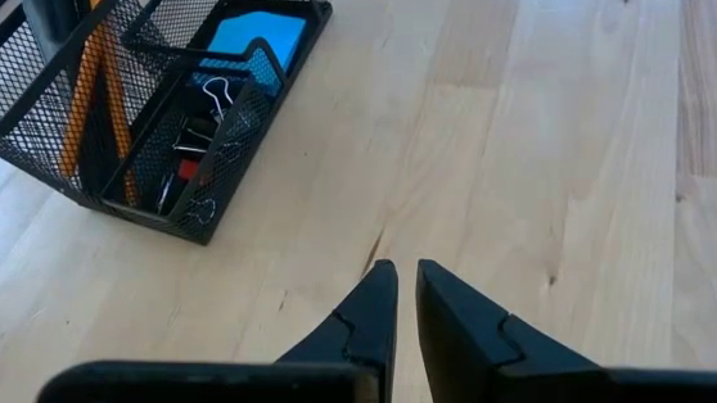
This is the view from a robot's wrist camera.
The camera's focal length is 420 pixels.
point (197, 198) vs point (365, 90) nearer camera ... Point (197, 198)
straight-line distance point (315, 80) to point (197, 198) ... 11.6 centimeters
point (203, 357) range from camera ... 20.8 centimeters
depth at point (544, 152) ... 23.0 centimeters
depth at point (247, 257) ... 23.1 centimeters
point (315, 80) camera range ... 29.1 centimeters
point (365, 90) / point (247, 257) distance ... 13.2 centimeters
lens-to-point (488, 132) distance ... 24.3 centimeters
